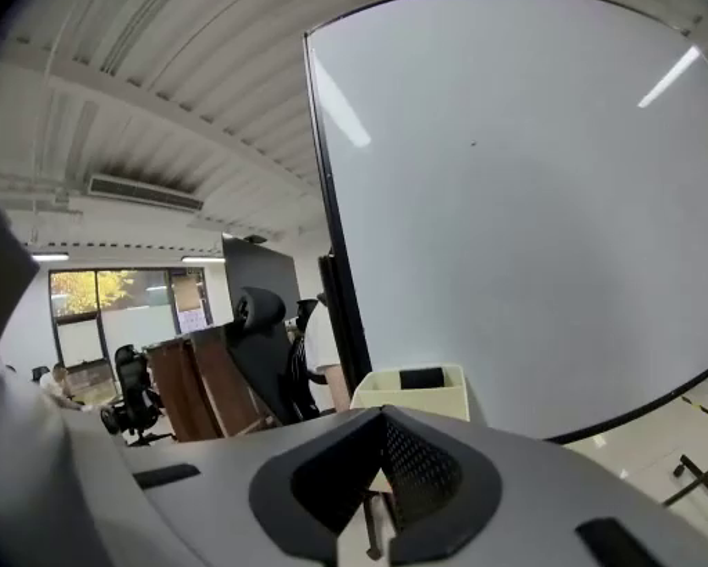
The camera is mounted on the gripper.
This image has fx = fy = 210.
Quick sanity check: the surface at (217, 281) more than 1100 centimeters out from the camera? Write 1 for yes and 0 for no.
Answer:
0
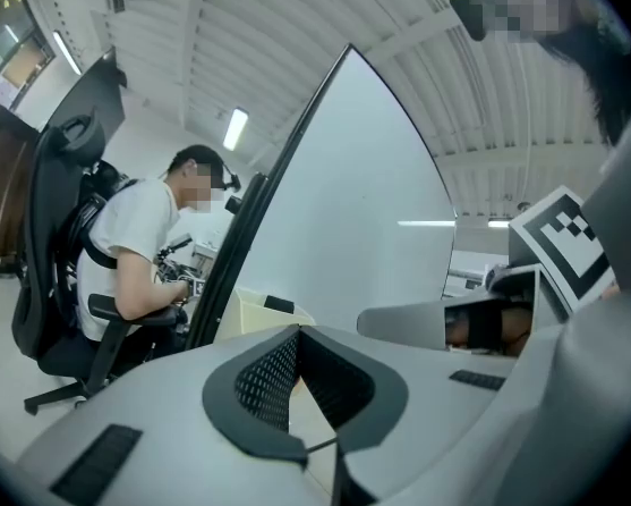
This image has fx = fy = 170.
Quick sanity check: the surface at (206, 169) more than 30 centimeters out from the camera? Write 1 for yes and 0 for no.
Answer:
1
